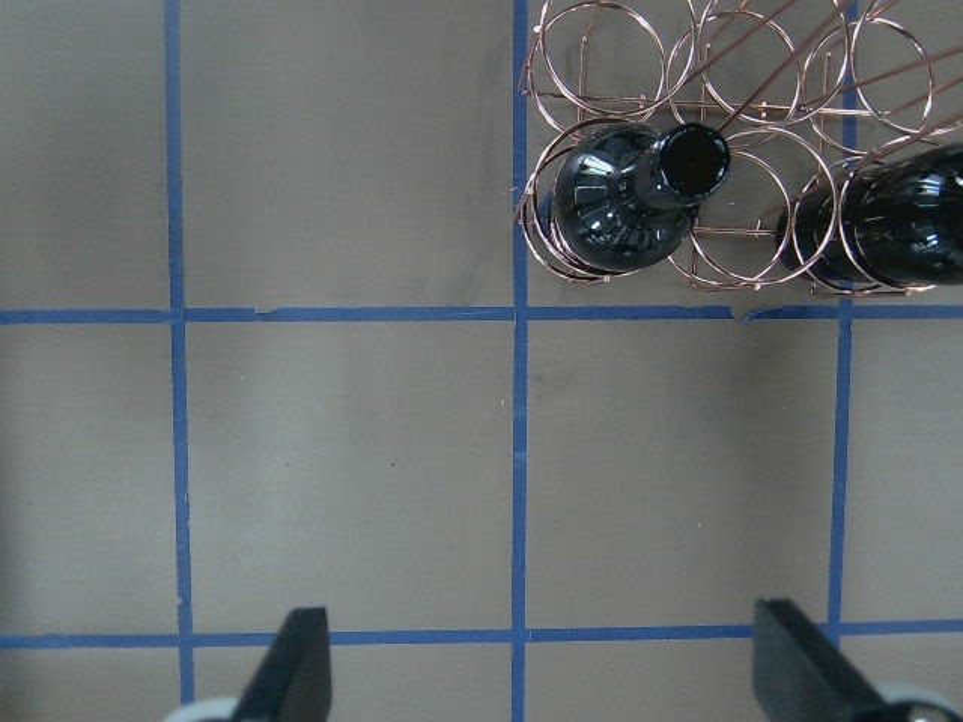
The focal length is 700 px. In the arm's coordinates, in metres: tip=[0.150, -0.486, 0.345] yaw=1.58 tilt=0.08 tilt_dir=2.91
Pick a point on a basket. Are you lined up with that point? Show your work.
Basket: pixel (601, 68)
Going straight down, the gripper lands at: (494, 434)
Offset right in the image ≈ 0.079 m
Offset up in the image ≈ 0.259 m
Image right, in the arm's axes = (cos(yaw), sin(yaw)) = (cos(1.58), sin(1.58)) = (-0.009, 1.000)
Image up, in the arm's axes = (-sin(yaw), cos(yaw)) = (-1.000, -0.009)
Move = offset right · image right + offset up · image up = 0.079 · (-0.009, 1.000) + 0.259 · (-1.000, -0.009) = (-0.260, 0.077) m
Target = tip + move = (0.150, -0.486) + (-0.260, 0.077) = (-0.110, -0.409) m
Distance to move = √((-0.260)² + 0.077²) = 0.271 m
Lined up (within 0.02 m)? 0.271 ≥ 0.02, so no
